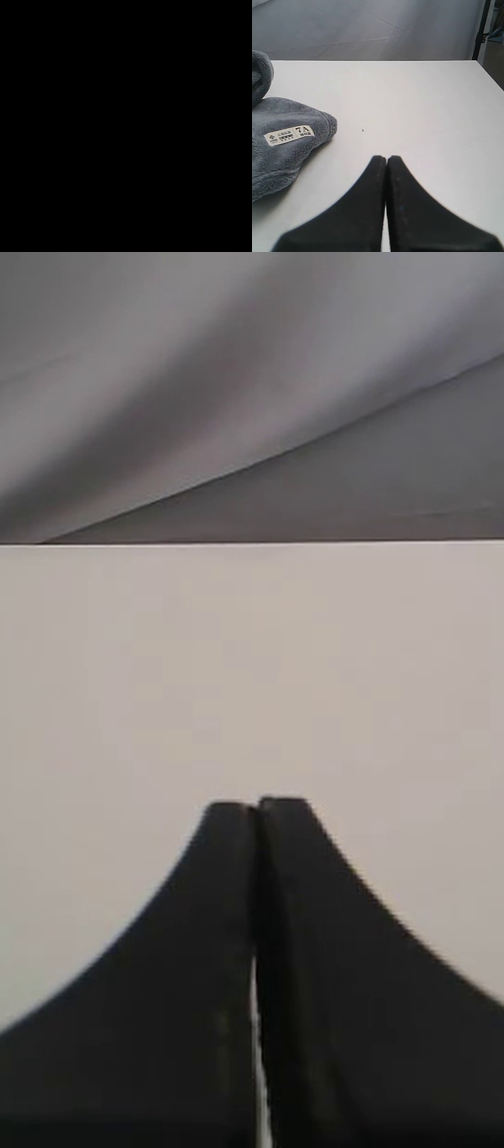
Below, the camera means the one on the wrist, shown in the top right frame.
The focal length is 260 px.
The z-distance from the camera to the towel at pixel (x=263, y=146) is 298 mm.
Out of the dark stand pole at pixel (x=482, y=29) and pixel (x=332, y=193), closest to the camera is pixel (x=332, y=193).
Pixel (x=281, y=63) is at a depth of 631 mm.
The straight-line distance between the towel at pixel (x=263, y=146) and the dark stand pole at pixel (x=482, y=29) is 837 mm.
